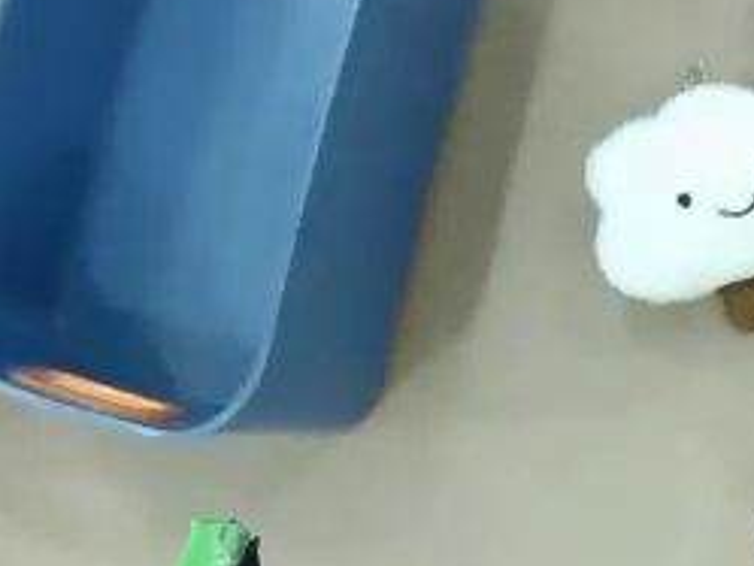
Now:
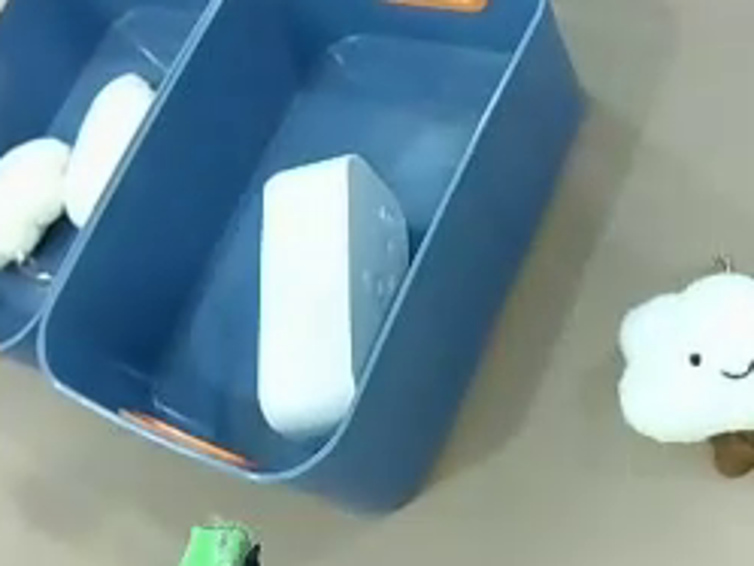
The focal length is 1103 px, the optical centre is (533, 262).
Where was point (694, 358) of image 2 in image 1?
[683, 199]
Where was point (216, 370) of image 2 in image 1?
[124, 286]
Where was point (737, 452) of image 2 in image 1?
[751, 300]
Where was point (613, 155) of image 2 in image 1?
out of view
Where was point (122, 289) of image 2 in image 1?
[0, 222]
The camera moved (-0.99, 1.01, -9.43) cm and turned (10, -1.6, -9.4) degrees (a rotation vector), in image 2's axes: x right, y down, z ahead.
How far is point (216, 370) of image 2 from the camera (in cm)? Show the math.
Same point in image 1: (124, 286)
Lens distortion: too large to triangulate
Depth by eye ~ 58.2 cm
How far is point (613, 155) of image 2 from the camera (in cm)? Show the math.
Same point in image 1: out of view, so can't triangulate
Depth by eye ~ 56.6 cm
